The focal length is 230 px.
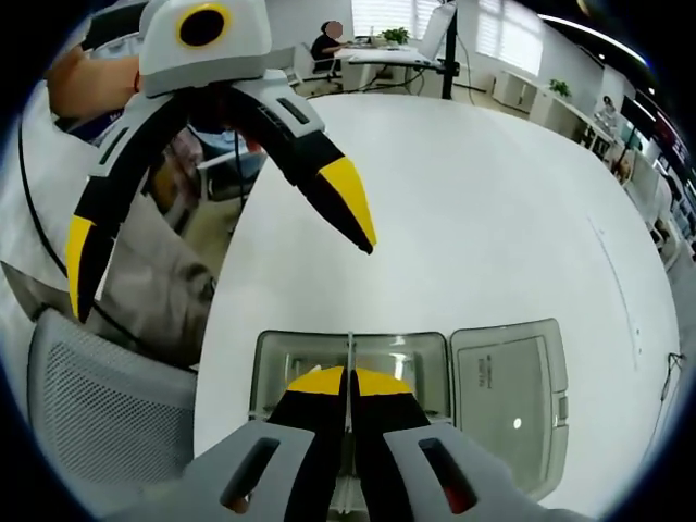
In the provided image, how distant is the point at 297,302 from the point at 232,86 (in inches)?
6.82

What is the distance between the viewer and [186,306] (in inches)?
9.24

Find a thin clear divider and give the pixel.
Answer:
[348, 350]

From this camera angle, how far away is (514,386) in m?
0.119

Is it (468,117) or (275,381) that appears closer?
(275,381)

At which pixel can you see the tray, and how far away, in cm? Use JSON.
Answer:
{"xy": [285, 360], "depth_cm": 16.5}

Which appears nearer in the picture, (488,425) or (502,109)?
(488,425)

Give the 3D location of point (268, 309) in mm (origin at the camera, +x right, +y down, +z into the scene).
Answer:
(-71, 38, 191)

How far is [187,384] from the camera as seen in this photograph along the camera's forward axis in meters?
0.151

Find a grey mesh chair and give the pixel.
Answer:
(99,413)

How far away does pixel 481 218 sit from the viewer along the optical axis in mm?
235

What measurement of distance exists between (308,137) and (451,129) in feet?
1.305

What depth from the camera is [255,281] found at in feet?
0.680

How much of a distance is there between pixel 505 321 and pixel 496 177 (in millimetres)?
231

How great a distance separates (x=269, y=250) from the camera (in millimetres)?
226

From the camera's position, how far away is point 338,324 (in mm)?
182

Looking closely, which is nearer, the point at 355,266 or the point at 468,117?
the point at 355,266

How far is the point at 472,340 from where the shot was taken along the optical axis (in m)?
0.134

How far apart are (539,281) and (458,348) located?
0.500 ft

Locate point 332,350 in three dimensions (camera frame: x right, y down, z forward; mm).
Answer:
(-12, 65, 168)
